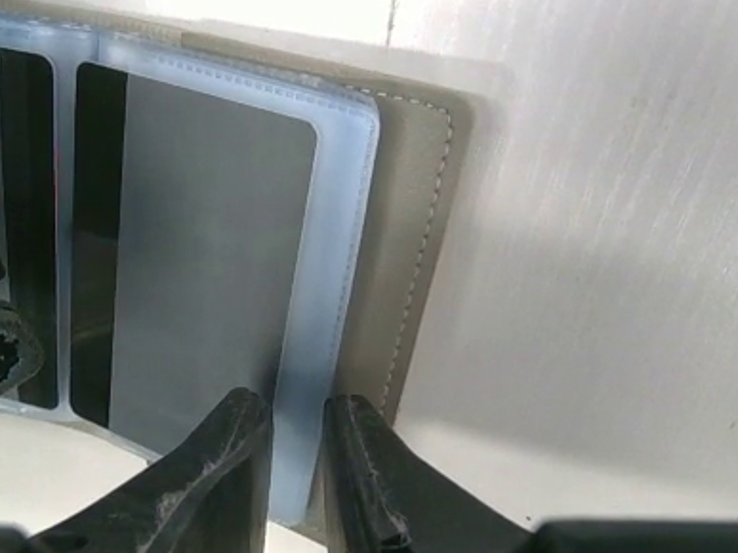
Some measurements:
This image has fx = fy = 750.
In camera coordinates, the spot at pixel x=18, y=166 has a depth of 152 millimeters.
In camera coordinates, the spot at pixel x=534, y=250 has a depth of 154 millimeters.
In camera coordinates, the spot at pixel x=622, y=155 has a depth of 145 millimeters.
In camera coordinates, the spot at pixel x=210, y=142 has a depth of 142 millimeters.
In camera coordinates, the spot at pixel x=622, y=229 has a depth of 150 millimeters.
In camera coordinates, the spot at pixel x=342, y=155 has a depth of 137 millimeters.
